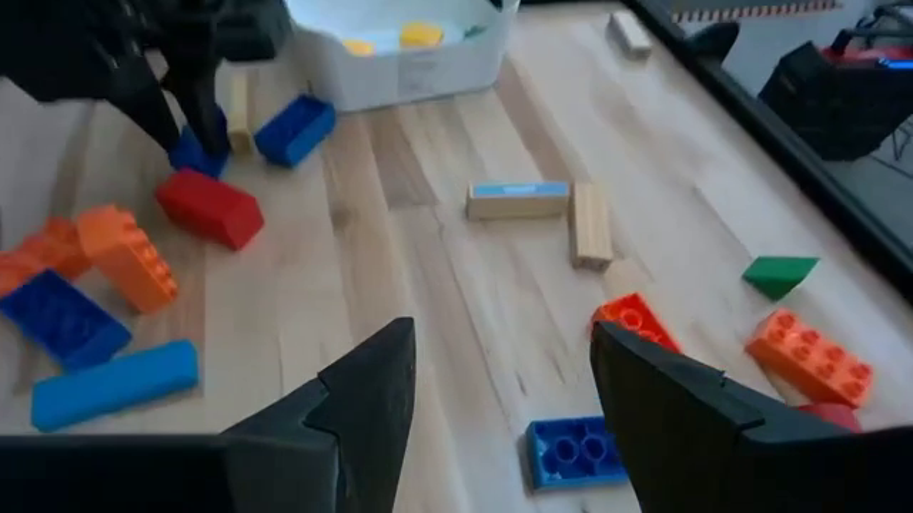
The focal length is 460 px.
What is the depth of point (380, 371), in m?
0.077
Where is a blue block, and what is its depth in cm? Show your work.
Pixel: (153, 372)
Endpoints: (106, 364), (120, 407)
Apparent size = sqrt((120 - 106)^2 + (407 - 364)^2) = 45 px
True size ≈ 2.6 cm
Depth = focal length * true size / apparent size = 460 * 2.6 / 45 = 26.6 cm
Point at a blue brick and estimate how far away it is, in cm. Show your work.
Pixel: (575, 460)
Endpoints: (572, 418), (579, 485)
Apparent size = sqrt((579 - 572)^2 + (485 - 418)^2) = 67 px
True size ≈ 3.3 cm
Depth = focal length * true size / apparent size = 460 * 3.3 / 67 = 22.7 cm
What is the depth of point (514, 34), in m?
0.521
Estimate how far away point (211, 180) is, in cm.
31.6
